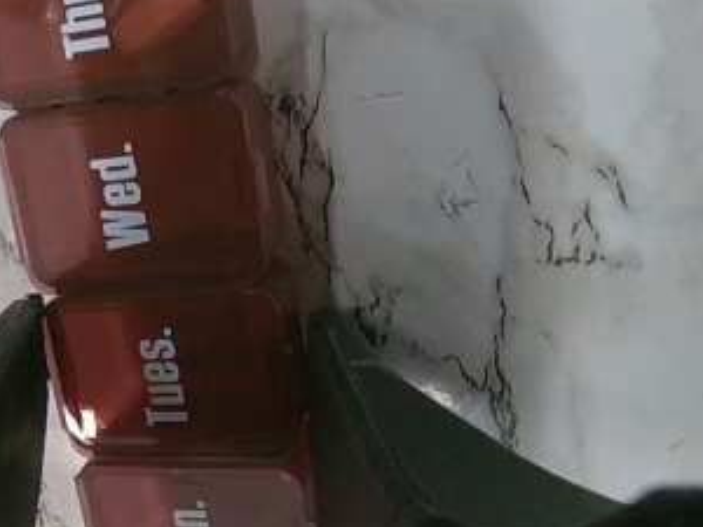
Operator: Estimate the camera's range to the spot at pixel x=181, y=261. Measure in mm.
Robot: 129 millimetres.
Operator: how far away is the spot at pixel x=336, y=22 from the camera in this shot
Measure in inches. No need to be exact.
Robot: 5 inches.
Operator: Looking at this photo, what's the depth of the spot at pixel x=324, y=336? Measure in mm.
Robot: 131 millimetres.
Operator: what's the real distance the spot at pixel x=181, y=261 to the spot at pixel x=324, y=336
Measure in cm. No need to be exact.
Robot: 2 centimetres.
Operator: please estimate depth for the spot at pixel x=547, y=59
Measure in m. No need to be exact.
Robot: 0.13 metres.
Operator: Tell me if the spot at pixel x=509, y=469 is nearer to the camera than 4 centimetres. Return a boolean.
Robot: False
